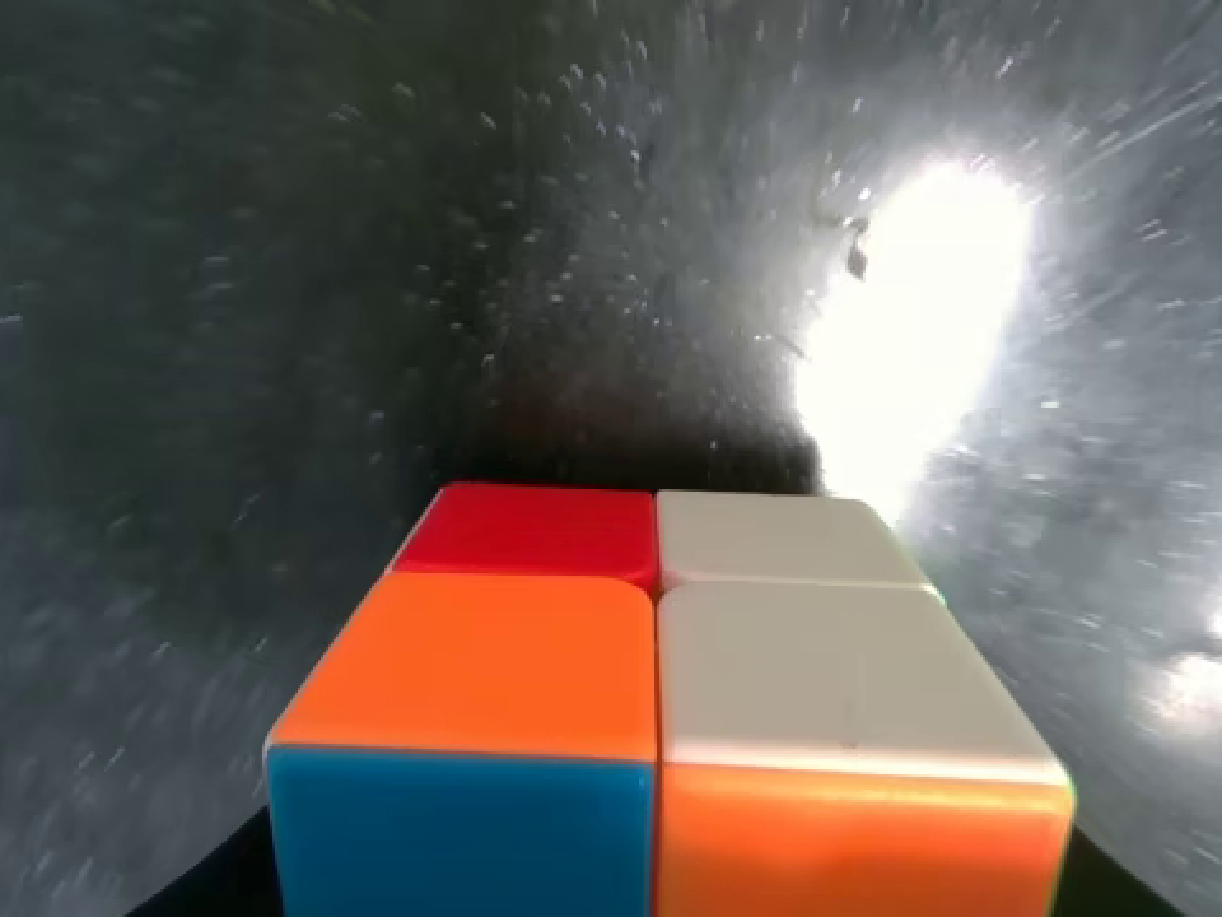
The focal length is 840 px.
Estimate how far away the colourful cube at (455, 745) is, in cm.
5.9
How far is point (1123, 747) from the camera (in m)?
0.12
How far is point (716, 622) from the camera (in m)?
0.07
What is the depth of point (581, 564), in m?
0.08
